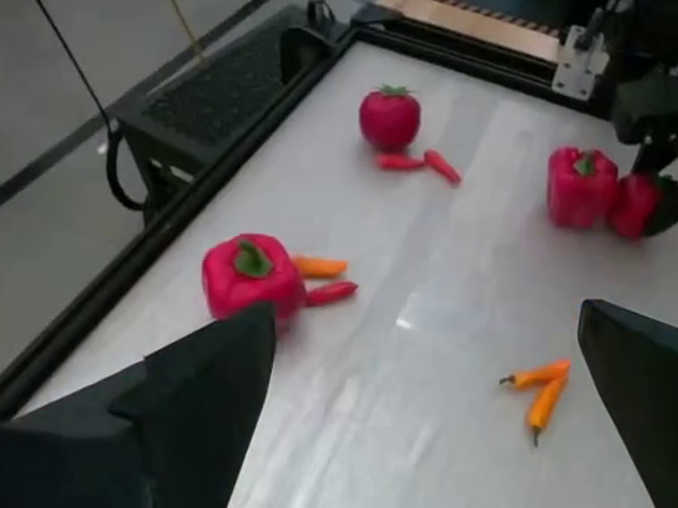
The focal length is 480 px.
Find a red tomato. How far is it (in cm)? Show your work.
Location: (389, 111)
Edges: (389, 87), (389, 149)
Size in the image = 149 − 87 = 62 px
Physical size ≈ 6.5 cm
Depth = focal length × physical size / size in the image = 480 × 6.5 / 62 = 50.3 cm
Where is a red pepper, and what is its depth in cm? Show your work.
Location: (582, 170)
Edges: (581, 151), (581, 226)
Size in the image = 226 − 151 = 75 px
Physical size ≈ 7.5 cm
Depth = focal length × physical size / size in the image = 480 × 7.5 / 75 = 48.0 cm
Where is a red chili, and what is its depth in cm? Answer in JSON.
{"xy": [337, 291], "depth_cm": 41.7}
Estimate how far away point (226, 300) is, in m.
0.333
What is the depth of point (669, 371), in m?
0.079
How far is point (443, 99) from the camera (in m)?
0.618
